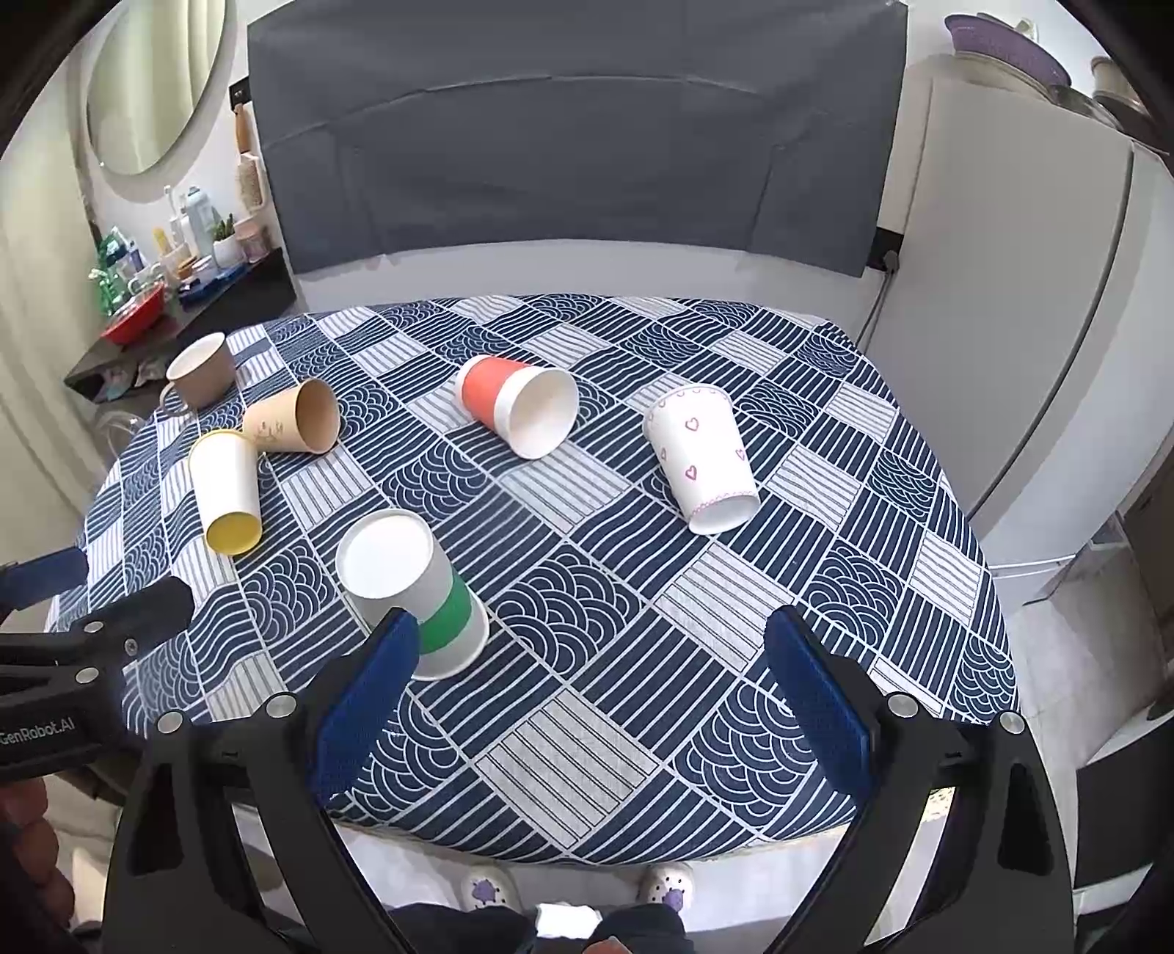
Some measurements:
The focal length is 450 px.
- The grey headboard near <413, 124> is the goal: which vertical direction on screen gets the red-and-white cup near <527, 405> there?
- Up.
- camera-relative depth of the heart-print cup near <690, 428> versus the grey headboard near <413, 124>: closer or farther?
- Closer.
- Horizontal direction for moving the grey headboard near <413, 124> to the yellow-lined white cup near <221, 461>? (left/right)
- Left.
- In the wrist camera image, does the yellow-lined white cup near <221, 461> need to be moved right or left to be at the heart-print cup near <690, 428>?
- Right.
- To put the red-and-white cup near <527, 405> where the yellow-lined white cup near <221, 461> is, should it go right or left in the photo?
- Left.
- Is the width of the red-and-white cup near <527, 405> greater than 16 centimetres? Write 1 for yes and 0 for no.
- 0
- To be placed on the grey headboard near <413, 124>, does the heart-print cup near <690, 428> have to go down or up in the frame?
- Up.
